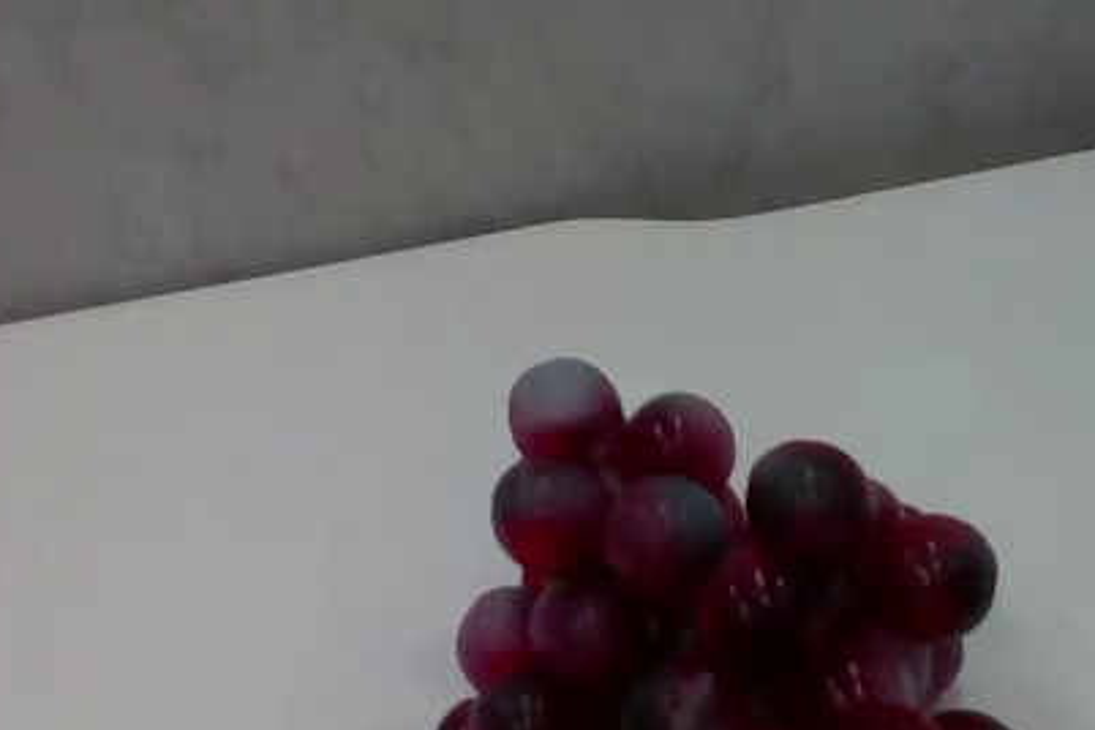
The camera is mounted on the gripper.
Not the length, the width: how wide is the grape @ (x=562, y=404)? Roughly 1.7 cm.
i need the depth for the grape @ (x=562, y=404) Roughly 24.2 cm.
